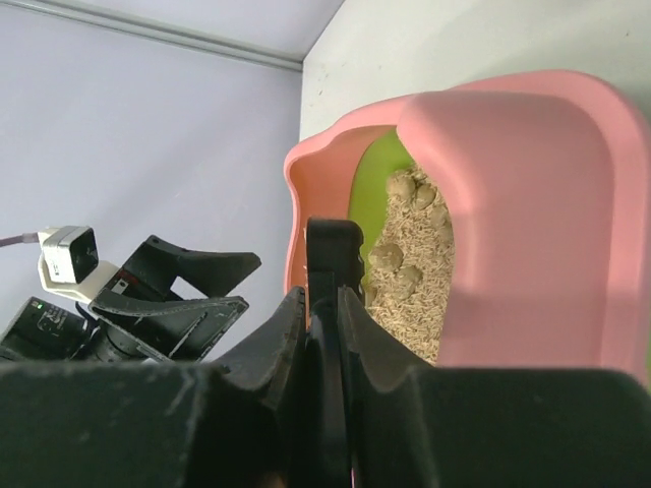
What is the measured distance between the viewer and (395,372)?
72mm

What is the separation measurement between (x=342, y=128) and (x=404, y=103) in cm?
7.6

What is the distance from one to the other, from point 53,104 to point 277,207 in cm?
46.6

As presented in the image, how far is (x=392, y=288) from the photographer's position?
1.243ft

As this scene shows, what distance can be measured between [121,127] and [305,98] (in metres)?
0.371

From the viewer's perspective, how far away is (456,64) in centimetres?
37.6

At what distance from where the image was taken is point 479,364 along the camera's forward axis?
0.161m

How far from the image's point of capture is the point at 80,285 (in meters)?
0.340

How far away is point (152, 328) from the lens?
13.05 inches

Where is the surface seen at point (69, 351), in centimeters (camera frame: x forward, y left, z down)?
(36.4, 23.9, 9.7)

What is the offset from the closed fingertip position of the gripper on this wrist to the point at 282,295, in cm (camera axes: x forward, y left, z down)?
(74.9, 10.0, 9.2)

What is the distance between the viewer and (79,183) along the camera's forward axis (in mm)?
745

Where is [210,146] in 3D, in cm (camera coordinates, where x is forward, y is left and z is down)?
(84.0, 24.9, -21.3)

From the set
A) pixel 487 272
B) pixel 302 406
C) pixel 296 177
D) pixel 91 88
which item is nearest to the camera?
pixel 302 406

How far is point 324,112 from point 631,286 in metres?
0.621

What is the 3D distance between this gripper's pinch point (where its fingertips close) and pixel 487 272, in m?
0.063

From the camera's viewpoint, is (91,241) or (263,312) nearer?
(91,241)

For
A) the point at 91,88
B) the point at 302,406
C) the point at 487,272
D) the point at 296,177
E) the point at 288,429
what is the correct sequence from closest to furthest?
the point at 288,429
the point at 302,406
the point at 487,272
the point at 296,177
the point at 91,88

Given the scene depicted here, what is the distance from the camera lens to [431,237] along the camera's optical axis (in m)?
0.359

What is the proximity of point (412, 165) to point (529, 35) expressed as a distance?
0.451 ft

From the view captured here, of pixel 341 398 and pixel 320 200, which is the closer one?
pixel 341 398

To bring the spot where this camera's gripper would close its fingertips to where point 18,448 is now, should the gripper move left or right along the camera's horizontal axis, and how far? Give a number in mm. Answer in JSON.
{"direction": "left", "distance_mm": 22}

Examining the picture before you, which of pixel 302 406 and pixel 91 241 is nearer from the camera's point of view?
pixel 302 406

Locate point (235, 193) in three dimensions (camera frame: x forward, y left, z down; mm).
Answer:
(861, 199, -116)

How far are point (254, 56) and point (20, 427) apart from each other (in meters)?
0.949

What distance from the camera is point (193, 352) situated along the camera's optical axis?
1.133 feet

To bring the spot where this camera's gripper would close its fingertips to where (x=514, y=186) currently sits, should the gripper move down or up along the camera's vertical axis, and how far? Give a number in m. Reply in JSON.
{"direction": "up", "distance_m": 0.041}
